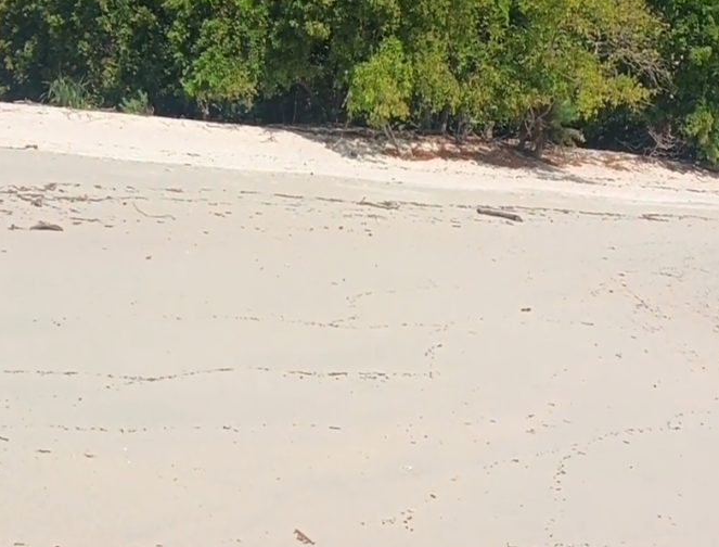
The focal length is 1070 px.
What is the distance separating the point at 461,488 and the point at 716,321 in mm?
5051

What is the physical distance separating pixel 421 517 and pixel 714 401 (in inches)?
117

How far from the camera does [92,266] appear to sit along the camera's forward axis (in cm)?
800

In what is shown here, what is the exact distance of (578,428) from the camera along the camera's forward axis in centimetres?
605

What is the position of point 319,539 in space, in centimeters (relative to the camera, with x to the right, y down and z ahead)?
(-17, 109, 441)

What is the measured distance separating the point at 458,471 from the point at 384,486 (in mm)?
464

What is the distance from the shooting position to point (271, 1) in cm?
1879

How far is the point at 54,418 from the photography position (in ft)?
17.0

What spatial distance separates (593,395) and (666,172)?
48.1 ft

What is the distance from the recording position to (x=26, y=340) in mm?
6193

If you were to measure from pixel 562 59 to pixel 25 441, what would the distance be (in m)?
14.4

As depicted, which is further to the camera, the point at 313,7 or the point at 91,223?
the point at 313,7

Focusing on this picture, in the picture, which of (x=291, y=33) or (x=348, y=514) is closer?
(x=348, y=514)

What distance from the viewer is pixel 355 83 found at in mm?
16896

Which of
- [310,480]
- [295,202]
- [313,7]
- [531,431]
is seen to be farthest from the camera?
[313,7]

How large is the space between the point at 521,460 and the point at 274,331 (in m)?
2.14

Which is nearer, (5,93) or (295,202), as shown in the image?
(295,202)

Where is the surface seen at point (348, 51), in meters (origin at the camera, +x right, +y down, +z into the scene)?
(-0.18, -3.72, 17.87)

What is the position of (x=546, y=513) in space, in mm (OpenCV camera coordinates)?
(853, 1098, 4918)

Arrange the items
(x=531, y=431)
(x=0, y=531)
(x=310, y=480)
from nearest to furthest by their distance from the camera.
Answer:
(x=0, y=531), (x=310, y=480), (x=531, y=431)

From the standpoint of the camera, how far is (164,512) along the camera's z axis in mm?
4457

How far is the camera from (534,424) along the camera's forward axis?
600 cm

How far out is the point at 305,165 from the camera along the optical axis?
15.9 meters
